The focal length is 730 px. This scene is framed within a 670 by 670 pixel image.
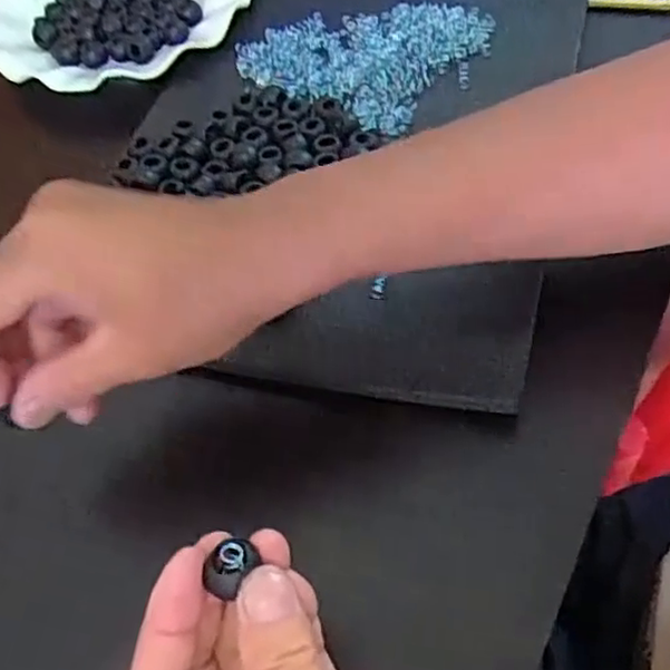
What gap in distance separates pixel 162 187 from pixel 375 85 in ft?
0.467

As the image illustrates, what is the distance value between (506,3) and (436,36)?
6.1cm

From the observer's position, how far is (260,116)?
434 millimetres

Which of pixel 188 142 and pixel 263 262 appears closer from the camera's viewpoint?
pixel 263 262

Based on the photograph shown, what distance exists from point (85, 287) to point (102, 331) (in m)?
0.018

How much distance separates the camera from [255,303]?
0.266m

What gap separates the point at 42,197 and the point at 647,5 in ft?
1.368

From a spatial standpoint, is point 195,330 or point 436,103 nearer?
point 195,330

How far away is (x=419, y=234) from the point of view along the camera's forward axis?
28.0 centimetres

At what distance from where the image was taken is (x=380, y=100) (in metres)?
0.436

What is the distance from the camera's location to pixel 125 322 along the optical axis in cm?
26.2

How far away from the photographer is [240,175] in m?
0.404

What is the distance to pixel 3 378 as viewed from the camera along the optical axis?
0.898 feet

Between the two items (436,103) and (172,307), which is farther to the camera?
(436,103)

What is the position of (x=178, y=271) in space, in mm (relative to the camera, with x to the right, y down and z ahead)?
(-54, -22, 258)

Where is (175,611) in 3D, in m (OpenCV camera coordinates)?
(-0.046, 0.079, 0.209)

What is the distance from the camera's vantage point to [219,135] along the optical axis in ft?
1.398

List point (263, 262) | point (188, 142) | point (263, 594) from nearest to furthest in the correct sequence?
point (263, 594), point (263, 262), point (188, 142)

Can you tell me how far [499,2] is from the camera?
48.4cm

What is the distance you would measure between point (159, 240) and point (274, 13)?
0.313 m

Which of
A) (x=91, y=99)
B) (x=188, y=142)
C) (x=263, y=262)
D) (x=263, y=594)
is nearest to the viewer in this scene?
(x=263, y=594)

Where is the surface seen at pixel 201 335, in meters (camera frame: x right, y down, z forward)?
(-0.048, 0.000, 0.267)

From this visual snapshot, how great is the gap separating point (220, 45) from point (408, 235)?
27.9 cm
